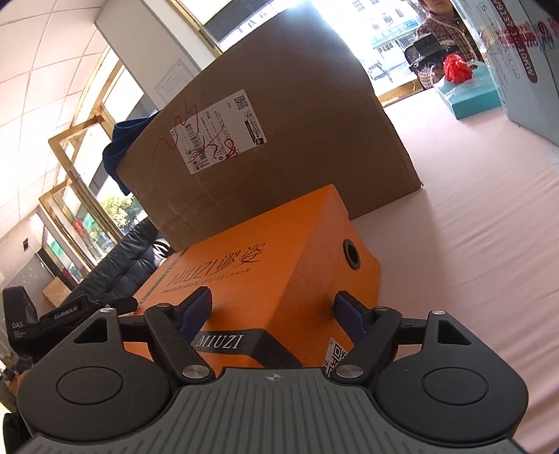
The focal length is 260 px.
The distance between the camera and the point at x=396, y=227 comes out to 0.3m.
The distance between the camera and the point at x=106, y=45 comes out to 1.6m.
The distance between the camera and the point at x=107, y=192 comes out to 3.1m.
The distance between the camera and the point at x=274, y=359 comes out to 0.1m.
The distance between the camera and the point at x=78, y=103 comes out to 2.1m.
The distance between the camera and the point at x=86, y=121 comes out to 2.2m.
